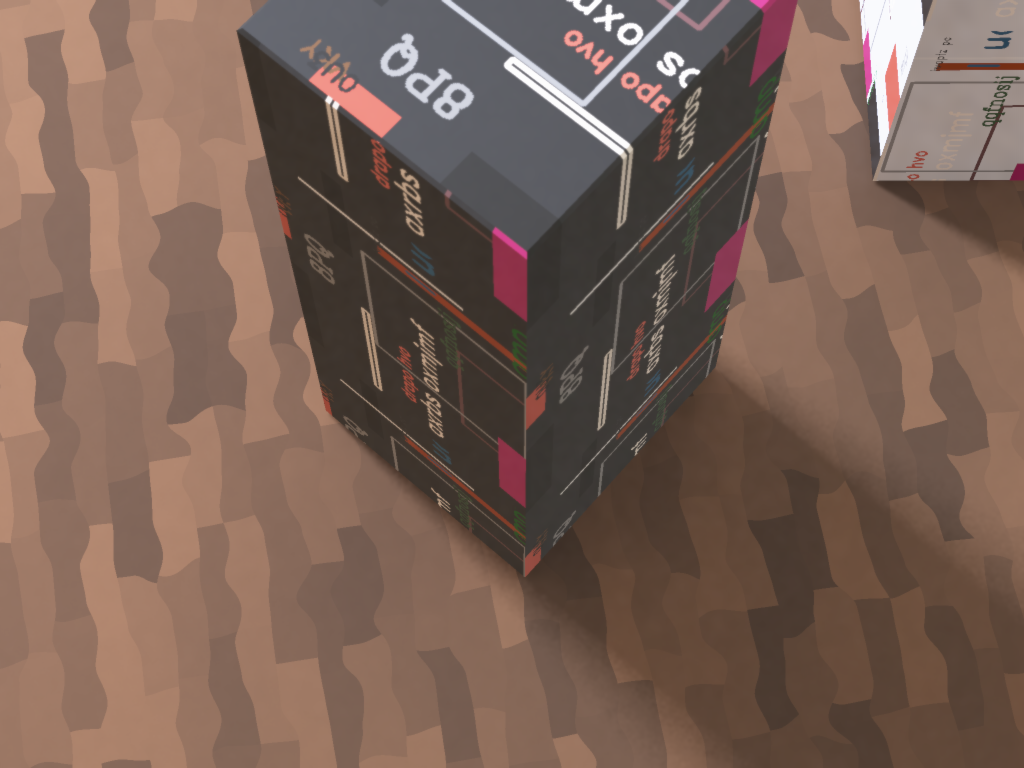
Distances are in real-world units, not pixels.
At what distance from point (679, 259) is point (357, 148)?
0.094m

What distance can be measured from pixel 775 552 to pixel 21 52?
0.251 m

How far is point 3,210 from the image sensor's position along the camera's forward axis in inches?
22.53

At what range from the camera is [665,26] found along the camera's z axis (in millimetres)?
375

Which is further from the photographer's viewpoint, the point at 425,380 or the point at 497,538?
the point at 497,538

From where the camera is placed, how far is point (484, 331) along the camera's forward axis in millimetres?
405

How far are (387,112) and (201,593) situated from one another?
7.84 inches

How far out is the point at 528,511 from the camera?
486 mm

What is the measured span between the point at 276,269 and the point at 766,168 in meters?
0.136

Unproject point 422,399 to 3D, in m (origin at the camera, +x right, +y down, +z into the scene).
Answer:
(-0.020, 0.003, 0.474)

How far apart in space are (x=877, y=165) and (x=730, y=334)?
6.1 centimetres

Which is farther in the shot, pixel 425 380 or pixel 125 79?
pixel 125 79

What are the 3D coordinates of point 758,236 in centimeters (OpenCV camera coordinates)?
(6.6, -4.0, 56.9)

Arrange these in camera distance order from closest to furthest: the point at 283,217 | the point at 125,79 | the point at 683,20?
the point at 683,20 → the point at 283,217 → the point at 125,79

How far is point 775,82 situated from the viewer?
415mm

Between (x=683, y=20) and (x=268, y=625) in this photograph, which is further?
(x=268, y=625)

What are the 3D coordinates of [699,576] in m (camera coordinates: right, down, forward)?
(0.047, 0.048, 0.533)

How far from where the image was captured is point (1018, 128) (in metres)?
0.547

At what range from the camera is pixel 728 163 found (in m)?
0.426

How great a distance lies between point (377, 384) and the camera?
49.2 cm

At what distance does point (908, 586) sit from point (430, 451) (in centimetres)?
12.7

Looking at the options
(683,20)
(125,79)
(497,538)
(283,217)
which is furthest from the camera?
(125,79)

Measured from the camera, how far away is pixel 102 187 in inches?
22.63
